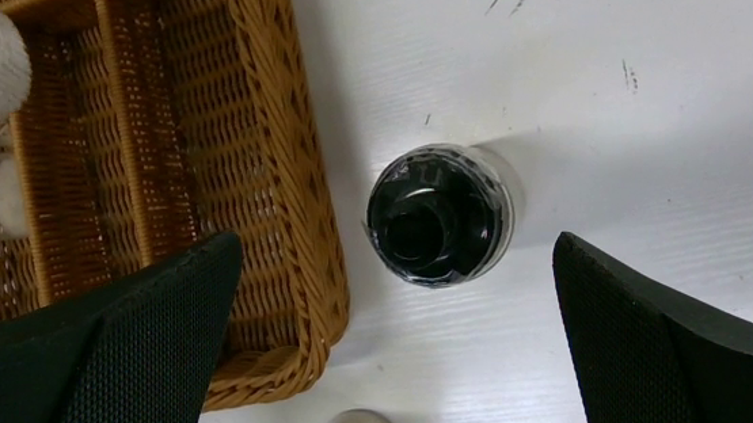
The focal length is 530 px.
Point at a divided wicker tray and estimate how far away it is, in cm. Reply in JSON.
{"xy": [164, 133], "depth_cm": 34.8}
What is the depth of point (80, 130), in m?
0.385
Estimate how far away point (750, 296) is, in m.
0.282
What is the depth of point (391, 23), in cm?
33.2
